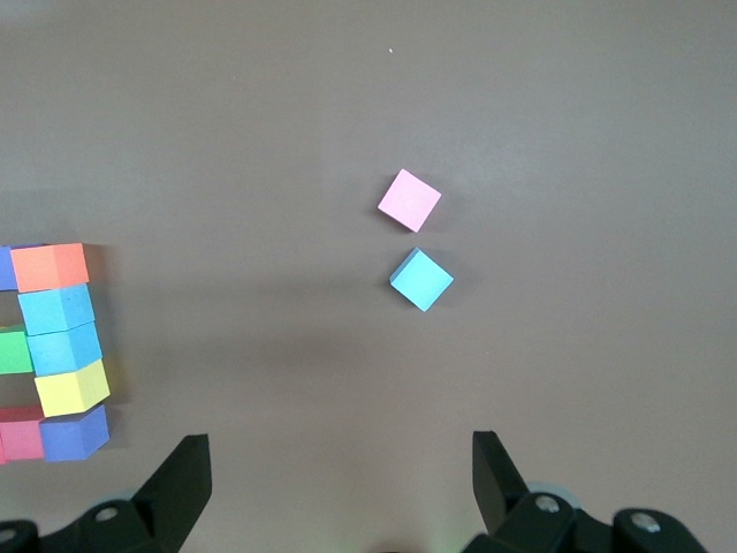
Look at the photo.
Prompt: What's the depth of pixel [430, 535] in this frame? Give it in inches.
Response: approximately 28.1 in

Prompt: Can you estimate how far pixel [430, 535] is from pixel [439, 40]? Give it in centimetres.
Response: approximately 74.5 cm

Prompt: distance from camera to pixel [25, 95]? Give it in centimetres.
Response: approximately 63.1 cm

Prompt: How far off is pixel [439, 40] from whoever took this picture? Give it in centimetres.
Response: approximately 60.0 cm

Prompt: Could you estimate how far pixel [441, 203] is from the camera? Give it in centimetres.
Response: approximately 63.3 cm

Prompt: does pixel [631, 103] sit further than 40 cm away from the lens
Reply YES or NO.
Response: YES

